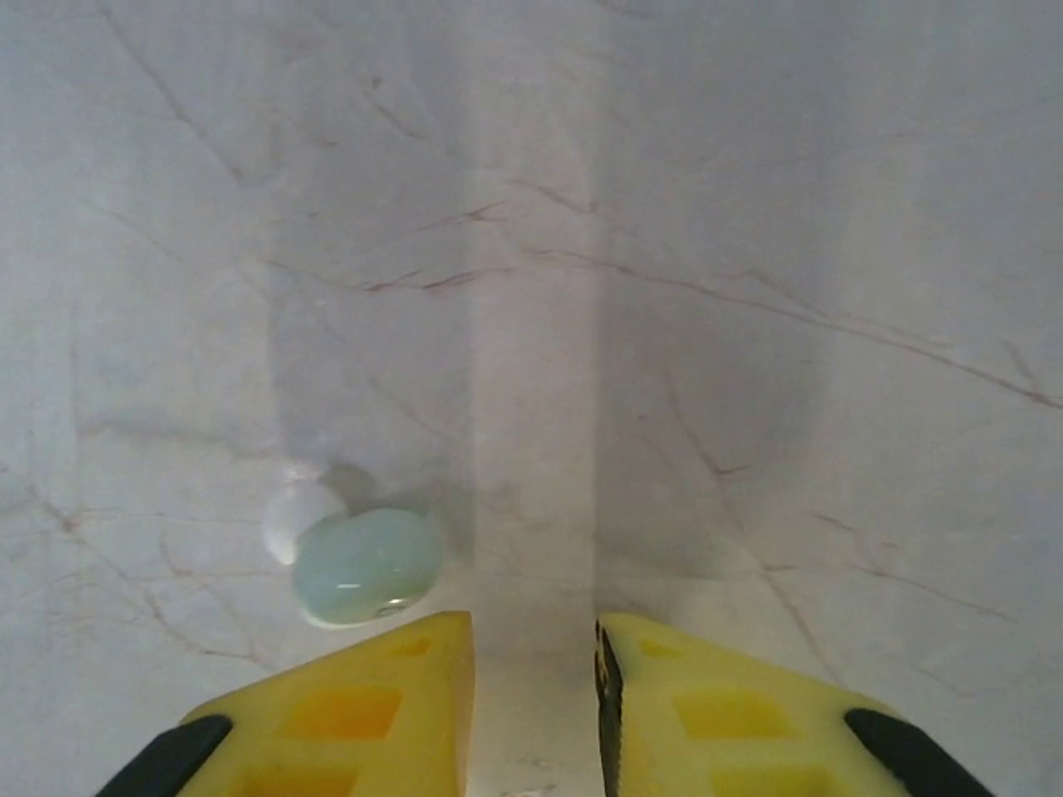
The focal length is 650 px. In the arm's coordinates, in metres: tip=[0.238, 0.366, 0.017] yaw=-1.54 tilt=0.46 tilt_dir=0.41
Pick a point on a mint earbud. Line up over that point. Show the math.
Mint earbud: at (366, 565)
Going straight down, the gripper lands at: (538, 637)
Gap right in the image ≈ -0.026 m
Gap up in the image ≈ 0.010 m
Image right, in the arm's axes = (cos(yaw), sin(yaw)) = (cos(-1.54), sin(-1.54)) = (0.031, -1.000)
Image up, in the arm's axes = (-sin(yaw), cos(yaw)) = (1.000, 0.031)
Move = gap right * image right + gap up * image up = -0.026 * (0.031, -1.000) + 0.010 * (1.000, 0.031) = (0.009, 0.026) m
Target = tip + move = (0.238, 0.366) + (0.009, 0.026) = (0.247, 0.392) m
Distance to move = sqrt(0.009^2 + 0.026^2) = 0.028 m
Already lined up (within 0.02 m)? 0.028 >= 0.02, so no
